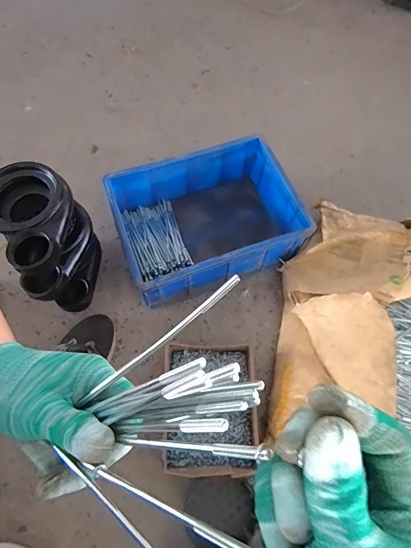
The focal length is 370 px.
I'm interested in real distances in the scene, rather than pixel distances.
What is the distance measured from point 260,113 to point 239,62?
20.8cm

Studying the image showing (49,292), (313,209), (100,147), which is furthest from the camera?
(100,147)

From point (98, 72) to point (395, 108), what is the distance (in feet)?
3.17

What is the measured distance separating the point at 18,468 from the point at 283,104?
1145mm

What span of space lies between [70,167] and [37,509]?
2.632 feet

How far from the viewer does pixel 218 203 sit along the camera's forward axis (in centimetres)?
94.7

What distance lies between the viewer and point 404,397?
73.2 cm

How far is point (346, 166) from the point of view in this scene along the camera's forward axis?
1.03 metres

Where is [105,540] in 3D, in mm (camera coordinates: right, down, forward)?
(-177, 472, 648)

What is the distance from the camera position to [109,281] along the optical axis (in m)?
0.86

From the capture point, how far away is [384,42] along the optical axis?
128.3 centimetres

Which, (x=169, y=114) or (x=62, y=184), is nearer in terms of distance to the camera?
(x=62, y=184)

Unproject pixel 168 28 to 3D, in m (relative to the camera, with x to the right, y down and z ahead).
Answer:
(-0.122, -0.810, 1.209)

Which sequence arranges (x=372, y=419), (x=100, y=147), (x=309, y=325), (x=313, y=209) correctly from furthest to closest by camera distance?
(x=100, y=147) → (x=313, y=209) → (x=309, y=325) → (x=372, y=419)

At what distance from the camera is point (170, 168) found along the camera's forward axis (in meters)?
0.84

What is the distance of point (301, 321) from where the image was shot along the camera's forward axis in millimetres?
784

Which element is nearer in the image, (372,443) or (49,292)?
(372,443)

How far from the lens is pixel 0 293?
33.22 inches

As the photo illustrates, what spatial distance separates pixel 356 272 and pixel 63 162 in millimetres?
805

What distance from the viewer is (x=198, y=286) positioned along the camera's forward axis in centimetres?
84.3

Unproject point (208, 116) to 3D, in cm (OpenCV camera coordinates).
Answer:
(0.9, -47.3, 110.0)

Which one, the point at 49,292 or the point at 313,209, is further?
the point at 313,209

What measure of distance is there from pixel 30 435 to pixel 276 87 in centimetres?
116.9
